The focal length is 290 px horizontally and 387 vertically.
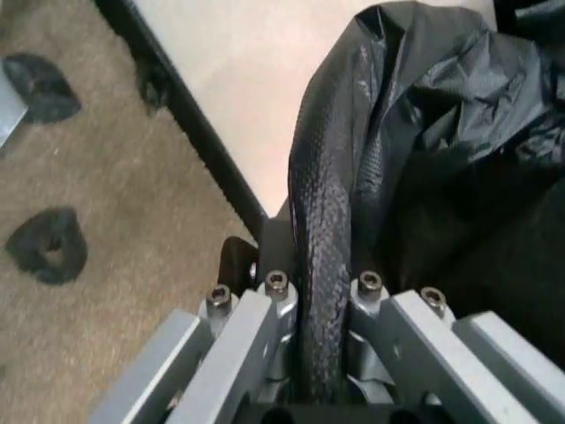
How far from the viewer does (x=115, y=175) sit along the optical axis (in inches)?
15.30

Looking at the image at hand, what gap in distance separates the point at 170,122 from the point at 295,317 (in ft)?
1.417

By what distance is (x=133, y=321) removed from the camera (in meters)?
0.385

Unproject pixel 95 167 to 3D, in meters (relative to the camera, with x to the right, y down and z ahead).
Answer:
(-0.243, -0.045, 0.372)

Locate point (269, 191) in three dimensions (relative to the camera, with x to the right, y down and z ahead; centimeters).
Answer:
(-1.9, -2.8, 48.7)

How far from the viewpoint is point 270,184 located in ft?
1.556

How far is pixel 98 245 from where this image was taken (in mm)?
364

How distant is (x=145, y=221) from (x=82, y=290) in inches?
4.00

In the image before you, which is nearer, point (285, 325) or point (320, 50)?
point (285, 325)

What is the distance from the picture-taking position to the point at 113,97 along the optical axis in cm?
39.9

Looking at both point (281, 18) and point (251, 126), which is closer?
point (281, 18)

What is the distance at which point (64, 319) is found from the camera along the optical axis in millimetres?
328

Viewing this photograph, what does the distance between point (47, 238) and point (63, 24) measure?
207 mm

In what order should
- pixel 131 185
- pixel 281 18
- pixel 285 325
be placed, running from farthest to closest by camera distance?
pixel 131 185 → pixel 281 18 → pixel 285 325

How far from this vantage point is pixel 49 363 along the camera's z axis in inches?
12.35

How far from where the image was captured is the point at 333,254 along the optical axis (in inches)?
3.74

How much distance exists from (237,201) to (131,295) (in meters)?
0.211

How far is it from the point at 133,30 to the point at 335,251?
43.0cm

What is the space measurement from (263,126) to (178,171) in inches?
6.14

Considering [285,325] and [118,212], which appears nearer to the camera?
[285,325]

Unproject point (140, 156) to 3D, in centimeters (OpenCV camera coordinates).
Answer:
(-20.6, -6.2, 41.9)

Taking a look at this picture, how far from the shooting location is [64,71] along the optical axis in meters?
0.358

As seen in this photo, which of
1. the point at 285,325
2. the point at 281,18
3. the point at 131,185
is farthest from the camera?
the point at 131,185
